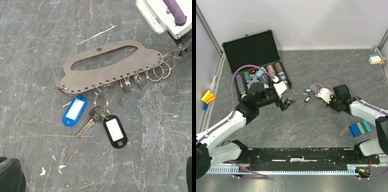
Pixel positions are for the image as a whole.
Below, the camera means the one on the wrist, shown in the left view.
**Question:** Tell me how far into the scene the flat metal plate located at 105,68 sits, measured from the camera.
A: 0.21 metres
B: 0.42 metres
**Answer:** B

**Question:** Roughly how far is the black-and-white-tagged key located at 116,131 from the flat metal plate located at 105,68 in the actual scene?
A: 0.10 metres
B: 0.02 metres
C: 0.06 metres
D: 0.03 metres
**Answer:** A

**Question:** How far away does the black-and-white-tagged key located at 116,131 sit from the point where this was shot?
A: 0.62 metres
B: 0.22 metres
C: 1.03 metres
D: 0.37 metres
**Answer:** D

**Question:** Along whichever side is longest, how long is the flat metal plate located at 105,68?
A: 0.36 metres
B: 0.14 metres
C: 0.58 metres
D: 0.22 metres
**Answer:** B

